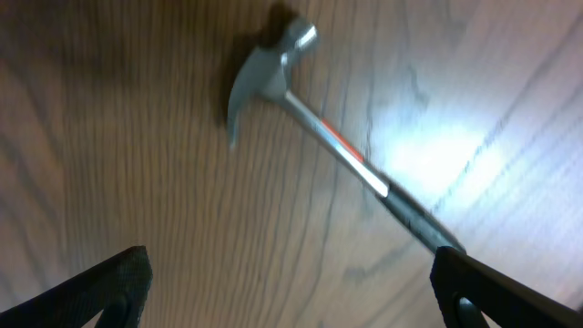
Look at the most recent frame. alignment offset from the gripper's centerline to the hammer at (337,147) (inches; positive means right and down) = (1, 0)
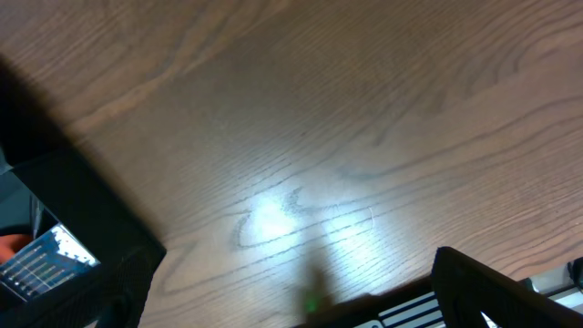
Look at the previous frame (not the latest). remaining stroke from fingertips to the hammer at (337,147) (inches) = 3
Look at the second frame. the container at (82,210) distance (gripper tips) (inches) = 13
